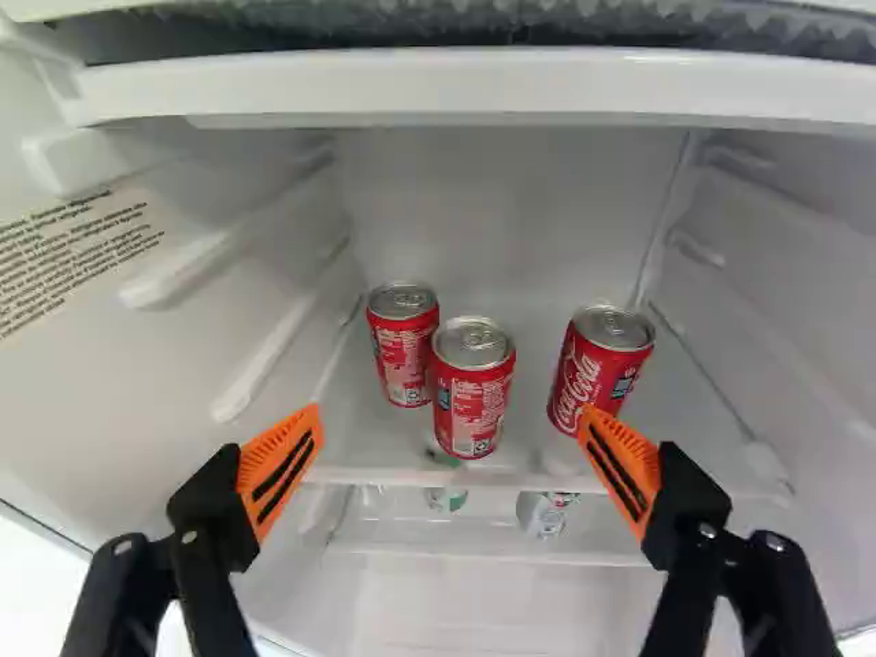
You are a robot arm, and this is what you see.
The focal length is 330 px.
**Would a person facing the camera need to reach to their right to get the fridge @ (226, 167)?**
yes

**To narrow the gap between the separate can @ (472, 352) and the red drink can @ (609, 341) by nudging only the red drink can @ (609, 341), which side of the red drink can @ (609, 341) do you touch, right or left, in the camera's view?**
right

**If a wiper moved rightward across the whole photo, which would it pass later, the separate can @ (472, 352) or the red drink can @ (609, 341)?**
the red drink can

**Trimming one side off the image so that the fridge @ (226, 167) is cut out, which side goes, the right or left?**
left

